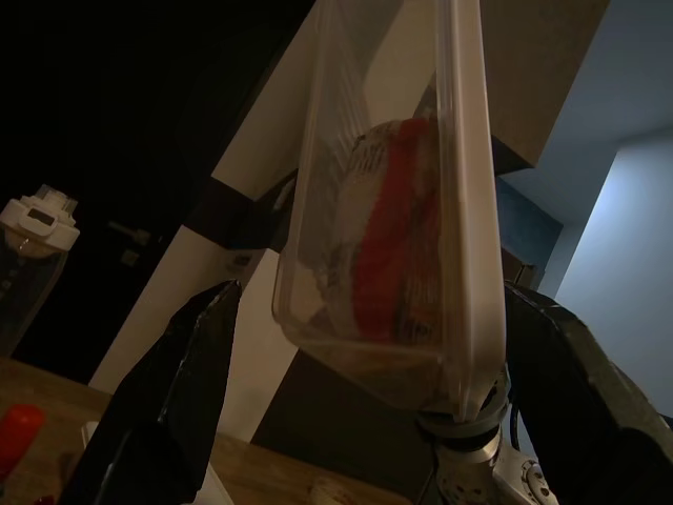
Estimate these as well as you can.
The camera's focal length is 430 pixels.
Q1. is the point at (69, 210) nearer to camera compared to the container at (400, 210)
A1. No

